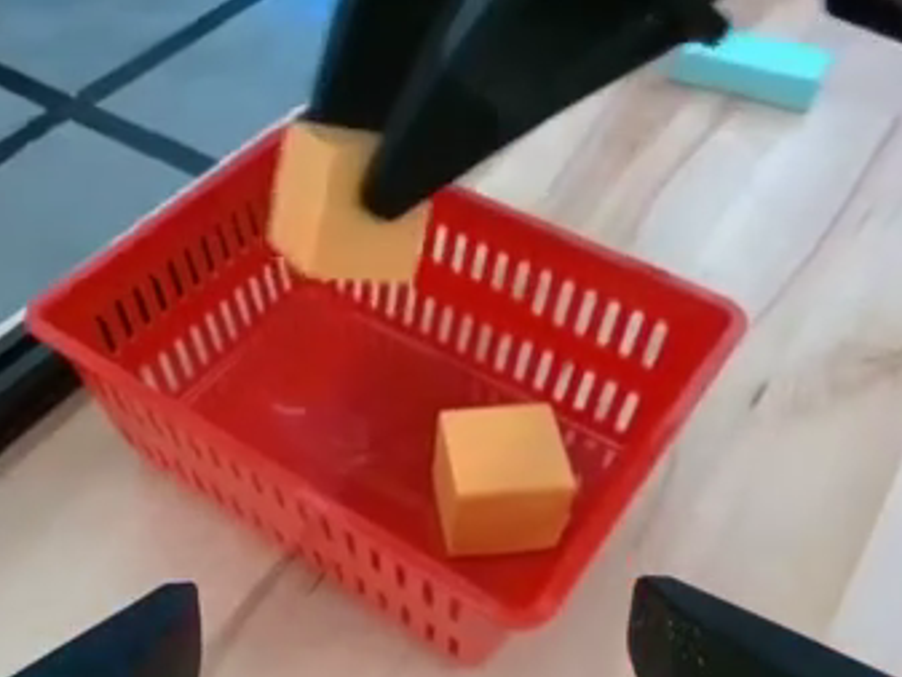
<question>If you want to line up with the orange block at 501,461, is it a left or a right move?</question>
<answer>Right, that's it.</answer>
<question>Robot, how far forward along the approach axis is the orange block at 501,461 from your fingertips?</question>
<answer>114 millimetres in the pointing direction.</answer>
